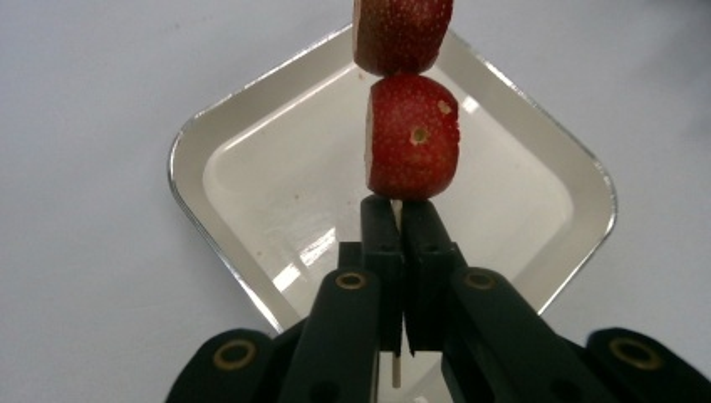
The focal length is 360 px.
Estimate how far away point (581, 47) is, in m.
0.214
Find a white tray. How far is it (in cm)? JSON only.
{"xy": [267, 167], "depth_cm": 16.2}
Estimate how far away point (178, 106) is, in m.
0.172
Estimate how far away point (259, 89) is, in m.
0.161
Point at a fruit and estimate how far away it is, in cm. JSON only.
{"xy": [413, 108], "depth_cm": 8.9}
